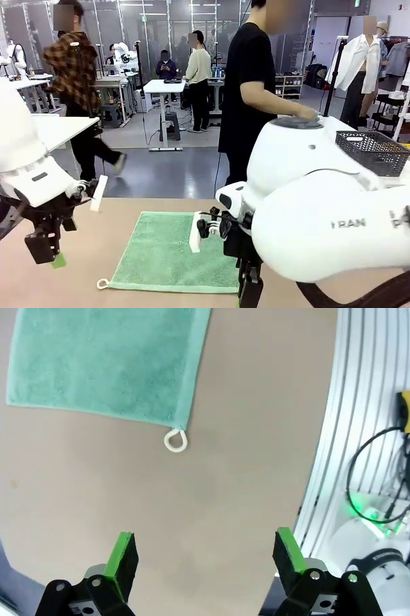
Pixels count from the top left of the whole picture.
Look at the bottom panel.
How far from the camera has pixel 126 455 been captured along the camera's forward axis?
331 millimetres

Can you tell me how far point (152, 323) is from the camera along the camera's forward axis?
0.913 feet

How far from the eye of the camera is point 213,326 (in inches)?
10.76

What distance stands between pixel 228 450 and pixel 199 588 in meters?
0.240

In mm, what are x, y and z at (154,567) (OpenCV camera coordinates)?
(-84, 174, 380)

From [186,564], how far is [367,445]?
1.328 ft

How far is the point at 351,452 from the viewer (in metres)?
0.426

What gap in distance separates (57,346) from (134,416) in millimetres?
170

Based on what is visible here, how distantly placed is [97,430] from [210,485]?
0.573ft

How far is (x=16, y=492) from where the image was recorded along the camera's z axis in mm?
381

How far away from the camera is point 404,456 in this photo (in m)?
0.409

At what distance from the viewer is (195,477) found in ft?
1.077

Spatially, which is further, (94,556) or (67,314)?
(94,556)

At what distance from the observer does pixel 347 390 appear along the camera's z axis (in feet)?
1.299

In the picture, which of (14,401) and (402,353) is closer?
(14,401)

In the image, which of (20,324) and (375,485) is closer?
(20,324)

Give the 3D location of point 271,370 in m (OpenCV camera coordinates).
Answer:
(0.081, -0.111, 0.280)
